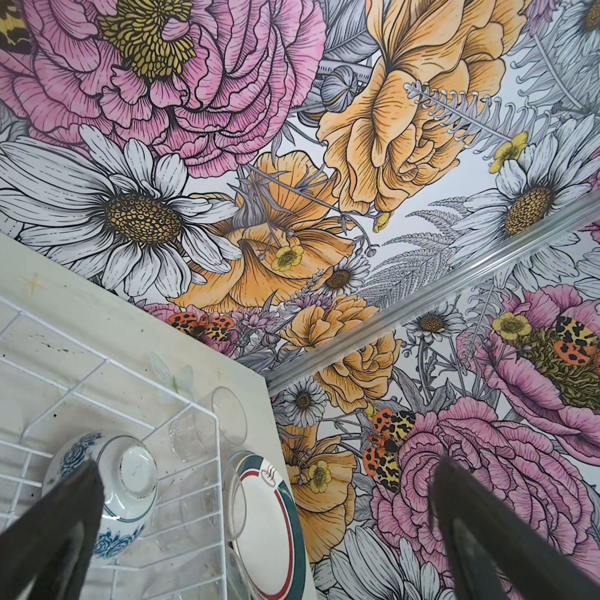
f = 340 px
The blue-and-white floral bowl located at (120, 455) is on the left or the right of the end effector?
left
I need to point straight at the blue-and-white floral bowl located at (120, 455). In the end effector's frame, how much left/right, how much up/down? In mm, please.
left: 140; down: 189
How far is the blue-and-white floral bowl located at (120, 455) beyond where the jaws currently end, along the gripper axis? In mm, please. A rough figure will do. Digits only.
161
